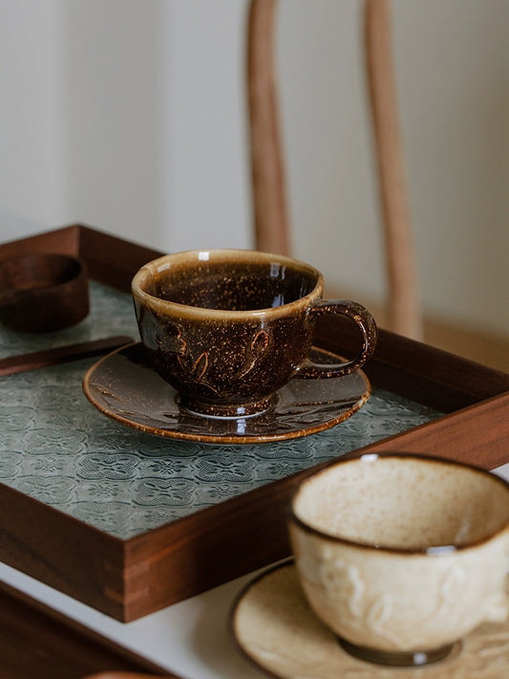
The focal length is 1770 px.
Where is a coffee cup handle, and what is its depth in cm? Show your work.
Position in the image: (363, 327)
Endpoints: (322, 378), (360, 304)
Apparent size = √((360 - 322)² + (378 - 304)²) = 83 px
Actual size ≈ 4.2 cm
Depth = focal length · actual size / apparent size = 1770 · 4.2 / 83 = 89.6 cm
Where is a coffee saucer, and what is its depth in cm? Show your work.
Position in the image: (169, 420)
Endpoints: (86, 394), (358, 408)
Apparent size = √((358 - 86)² + (408 - 394)²) = 272 px
Actual size ≈ 14.0 cm
Depth = focal length · actual size / apparent size = 1770 · 14.0 / 272 = 91.1 cm
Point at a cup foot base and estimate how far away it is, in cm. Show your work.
Position in the image: (400, 655)
Endpoints: (342, 647), (457, 652)
Apparent size = √((457 - 342)² + (652 - 647)²) = 115 px
Actual size ≈ 4.7 cm
Depth = focal length · actual size / apparent size = 1770 · 4.7 / 115 = 72.3 cm
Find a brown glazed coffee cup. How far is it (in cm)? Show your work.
Position in the image: (237, 326)
Endpoints: (137, 317), (374, 339)
Apparent size = √((374 - 137)² + (339 - 317)²) = 238 px
Actual size ≈ 12.0 cm
Depth = focal length · actual size / apparent size = 1770 · 12.0 / 238 = 89.2 cm
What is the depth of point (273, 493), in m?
0.807
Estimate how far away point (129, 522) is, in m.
0.814
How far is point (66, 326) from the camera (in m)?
1.078
